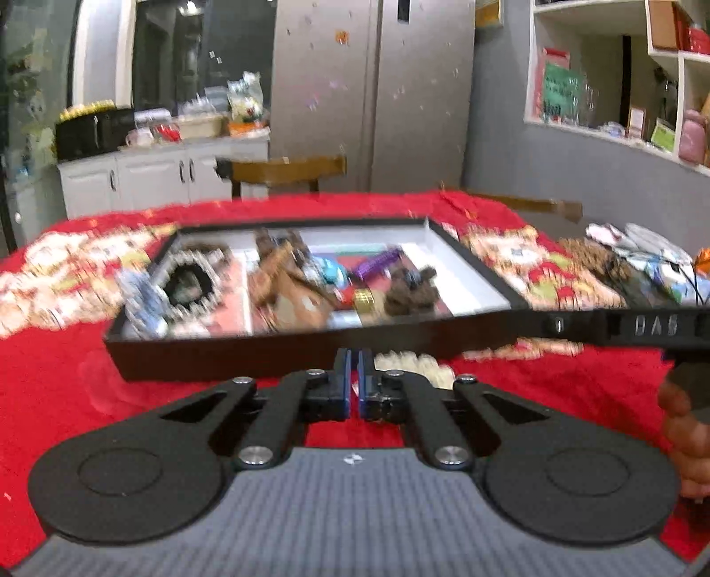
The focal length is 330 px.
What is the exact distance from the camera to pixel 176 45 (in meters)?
1.58

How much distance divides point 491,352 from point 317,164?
97.5cm

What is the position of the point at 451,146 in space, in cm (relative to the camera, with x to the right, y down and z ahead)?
(46.6, -63.8, 147.2)

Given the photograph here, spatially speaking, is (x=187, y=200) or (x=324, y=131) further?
(x=187, y=200)

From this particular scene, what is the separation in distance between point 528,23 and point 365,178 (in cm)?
107.3

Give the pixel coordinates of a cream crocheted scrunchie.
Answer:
(417, 364)

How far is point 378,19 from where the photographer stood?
1.12 metres

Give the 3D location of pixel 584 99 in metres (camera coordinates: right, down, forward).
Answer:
(0.870, -0.677, 0.892)

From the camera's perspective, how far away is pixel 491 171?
1411 millimetres

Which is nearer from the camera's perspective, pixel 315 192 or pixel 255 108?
pixel 315 192

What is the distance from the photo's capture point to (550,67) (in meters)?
0.92

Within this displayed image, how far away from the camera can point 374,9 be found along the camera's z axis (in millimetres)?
1088

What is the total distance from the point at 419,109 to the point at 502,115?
15.14 inches

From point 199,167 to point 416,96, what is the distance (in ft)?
3.85

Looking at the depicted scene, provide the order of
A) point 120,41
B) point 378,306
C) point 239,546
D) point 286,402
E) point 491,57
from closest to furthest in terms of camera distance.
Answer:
point 239,546 < point 286,402 < point 378,306 < point 491,57 < point 120,41

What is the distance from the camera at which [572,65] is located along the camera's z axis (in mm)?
911

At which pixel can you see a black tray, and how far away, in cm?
(275,353), 20.5 cm

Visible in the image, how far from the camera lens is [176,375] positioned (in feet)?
0.65

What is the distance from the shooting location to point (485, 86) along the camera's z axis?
133.3 cm
